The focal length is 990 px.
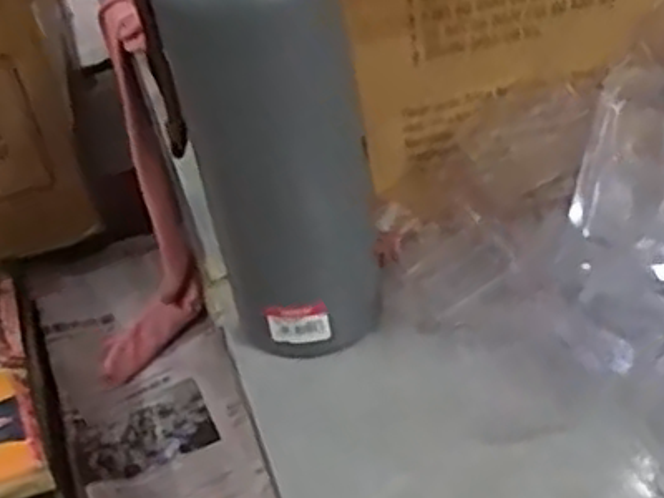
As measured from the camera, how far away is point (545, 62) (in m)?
0.572

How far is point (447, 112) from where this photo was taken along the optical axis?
22.74 inches

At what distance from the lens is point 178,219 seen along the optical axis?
108.8 centimetres

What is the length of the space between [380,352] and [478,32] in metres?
0.186

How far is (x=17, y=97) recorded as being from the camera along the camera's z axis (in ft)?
3.626

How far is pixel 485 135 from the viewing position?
591 mm

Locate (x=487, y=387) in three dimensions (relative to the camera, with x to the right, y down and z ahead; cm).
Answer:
(8.2, 7.3, 50.9)

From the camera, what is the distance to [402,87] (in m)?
0.562

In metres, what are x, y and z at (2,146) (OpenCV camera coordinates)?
(-0.362, -0.112, 1.149)

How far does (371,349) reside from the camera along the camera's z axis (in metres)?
0.544

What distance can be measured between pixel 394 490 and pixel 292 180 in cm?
18.8

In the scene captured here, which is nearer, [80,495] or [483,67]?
[483,67]

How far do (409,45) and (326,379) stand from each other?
18.8 centimetres

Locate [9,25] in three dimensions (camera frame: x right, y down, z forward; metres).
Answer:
(-0.322, -0.224, 1.049)

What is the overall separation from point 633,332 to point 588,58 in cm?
17.4

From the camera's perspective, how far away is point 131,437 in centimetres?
103.1

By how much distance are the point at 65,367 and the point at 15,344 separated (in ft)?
0.323

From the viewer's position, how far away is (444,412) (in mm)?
509

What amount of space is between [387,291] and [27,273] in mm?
796
